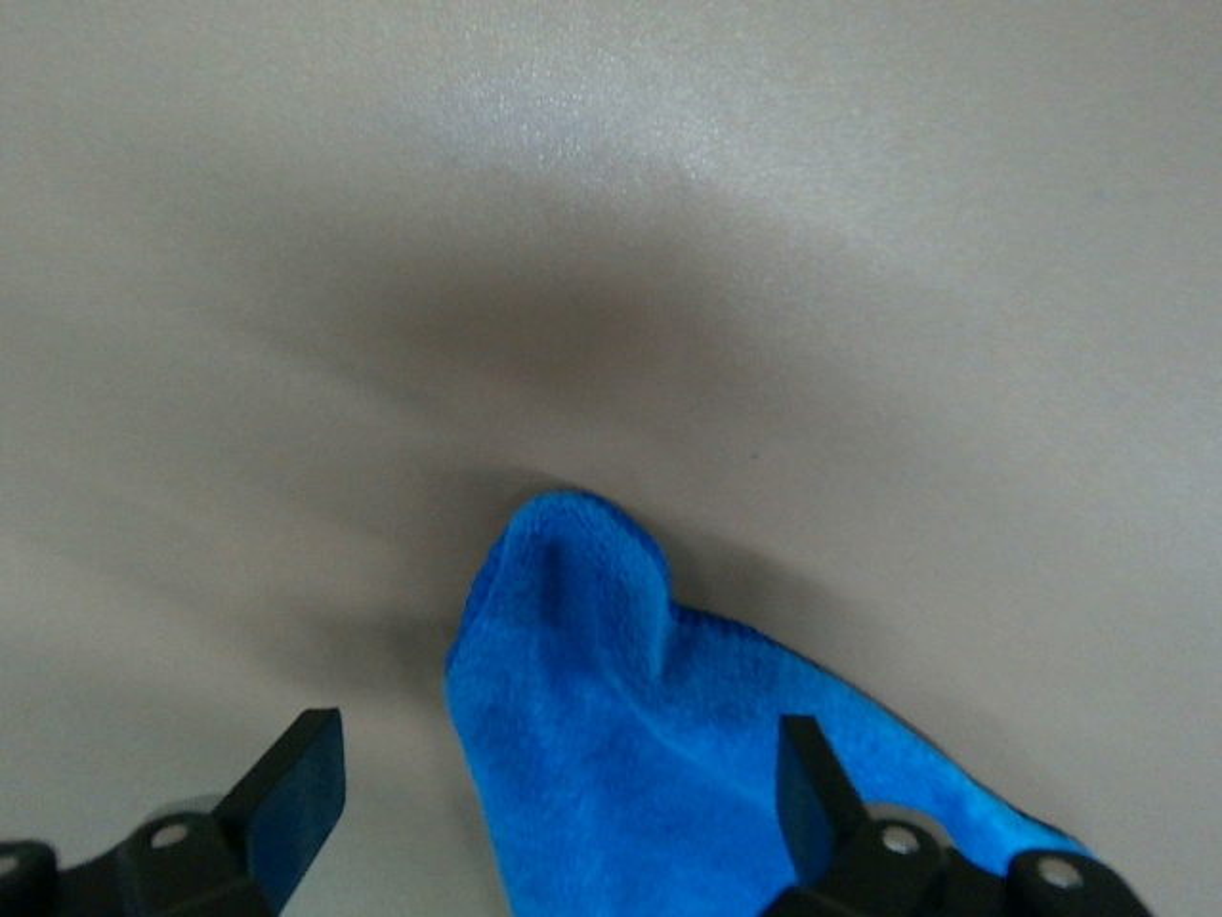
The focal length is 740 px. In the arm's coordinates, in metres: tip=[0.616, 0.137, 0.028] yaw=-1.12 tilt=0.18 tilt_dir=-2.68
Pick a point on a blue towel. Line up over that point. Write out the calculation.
Blue towel: pixel (617, 711)
Going straight down, the gripper lands at: (571, 676)
Offset right in the picture ≈ 0.011 m
Offset up in the picture ≈ -0.011 m
Picture right, in the arm's axes = (cos(yaw), sin(yaw)) = (cos(-1.12), sin(-1.12)) = (0.436, -0.900)
Picture up, in the arm's axes = (-sin(yaw), cos(yaw)) = (0.900, 0.436)
Move = offset right · picture right + offset up · picture up = 0.011 · (0.436, -0.900) + (-0.011) · (0.900, 0.436) = (-0.005, -0.015) m
Target = tip + move = (0.616, 0.137) + (-0.005, -0.015) = (0.611, 0.122) m
Length of the move = √((-0.005)² + (-0.015)²) = 0.016 m
Lined up already (within 0.02 m)? 0.016 < 0.02, so yes
